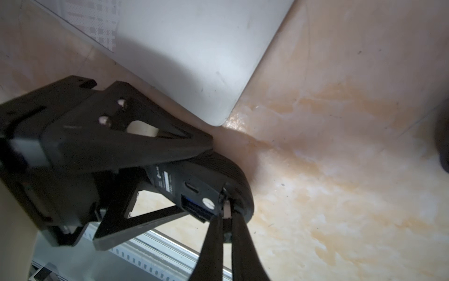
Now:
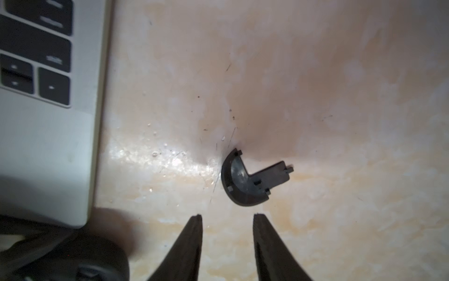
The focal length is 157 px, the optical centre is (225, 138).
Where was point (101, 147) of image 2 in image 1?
[285, 20]
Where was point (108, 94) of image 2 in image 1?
out of view
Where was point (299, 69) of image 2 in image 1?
out of view
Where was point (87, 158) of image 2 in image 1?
[274, 25]
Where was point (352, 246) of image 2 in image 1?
out of view
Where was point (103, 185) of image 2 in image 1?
[256, 82]
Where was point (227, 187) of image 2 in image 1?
[443, 136]
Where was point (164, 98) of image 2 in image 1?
out of view
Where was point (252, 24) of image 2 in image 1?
out of view
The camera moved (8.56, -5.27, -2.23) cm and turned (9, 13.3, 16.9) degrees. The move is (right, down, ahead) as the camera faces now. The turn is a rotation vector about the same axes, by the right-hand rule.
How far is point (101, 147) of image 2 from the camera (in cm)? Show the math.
Same point in image 1: (285, 20)
Lens distortion: small, but non-square pixels can throw off triangulation
Estimated depth ≈ 11.4 cm
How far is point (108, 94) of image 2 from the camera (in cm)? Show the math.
Same point in image 1: out of view, so can't triangulate
Estimated depth ≈ 10.3 cm
